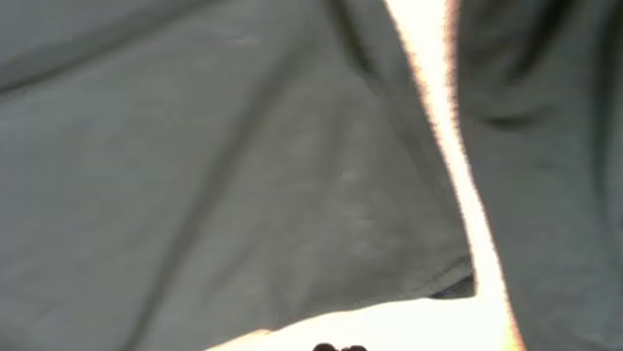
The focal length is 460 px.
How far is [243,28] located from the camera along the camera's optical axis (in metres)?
0.227

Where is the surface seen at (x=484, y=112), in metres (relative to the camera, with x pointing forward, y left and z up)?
(0.215, -0.082, 0.030)

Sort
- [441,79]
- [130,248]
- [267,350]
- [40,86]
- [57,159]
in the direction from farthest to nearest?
1. [267,350]
2. [130,248]
3. [57,159]
4. [40,86]
5. [441,79]

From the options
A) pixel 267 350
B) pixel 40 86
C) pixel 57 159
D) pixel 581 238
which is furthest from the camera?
pixel 267 350

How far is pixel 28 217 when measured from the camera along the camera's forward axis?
0.331 m

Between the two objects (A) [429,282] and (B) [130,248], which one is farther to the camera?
(B) [130,248]

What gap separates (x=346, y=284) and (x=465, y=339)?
0.300ft

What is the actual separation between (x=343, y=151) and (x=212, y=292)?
147 millimetres

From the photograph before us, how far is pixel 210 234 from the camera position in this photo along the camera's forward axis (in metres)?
0.296

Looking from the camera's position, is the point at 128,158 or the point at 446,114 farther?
the point at 128,158

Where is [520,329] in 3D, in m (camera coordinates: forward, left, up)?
(0.280, -0.134, -0.099)

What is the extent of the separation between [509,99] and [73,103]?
23.6cm

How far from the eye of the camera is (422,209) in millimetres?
253

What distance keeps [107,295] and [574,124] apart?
0.335 m

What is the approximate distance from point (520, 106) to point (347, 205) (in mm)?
106

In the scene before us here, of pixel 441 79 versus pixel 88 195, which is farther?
pixel 88 195

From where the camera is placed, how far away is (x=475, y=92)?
0.211 meters

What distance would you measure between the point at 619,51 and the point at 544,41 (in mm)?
30

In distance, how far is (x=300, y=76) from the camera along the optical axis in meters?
0.232

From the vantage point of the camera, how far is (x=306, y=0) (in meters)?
0.214

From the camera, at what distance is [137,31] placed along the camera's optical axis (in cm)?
24.1

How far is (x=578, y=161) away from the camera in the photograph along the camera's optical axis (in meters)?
0.216

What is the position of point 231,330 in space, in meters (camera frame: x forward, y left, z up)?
(0.337, 0.059, -0.115)
